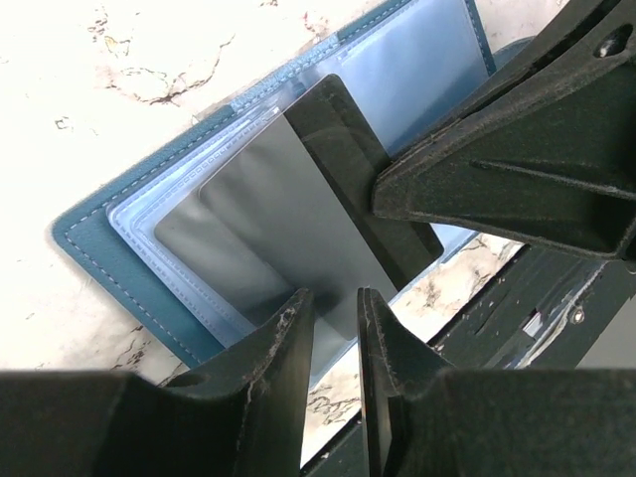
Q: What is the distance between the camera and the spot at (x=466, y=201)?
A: 0.14 m
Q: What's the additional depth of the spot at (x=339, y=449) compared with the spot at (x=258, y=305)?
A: 0.05 m
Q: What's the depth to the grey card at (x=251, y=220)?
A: 0.13 m
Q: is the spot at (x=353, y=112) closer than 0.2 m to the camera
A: yes
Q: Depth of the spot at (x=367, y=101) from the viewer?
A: 0.15 m
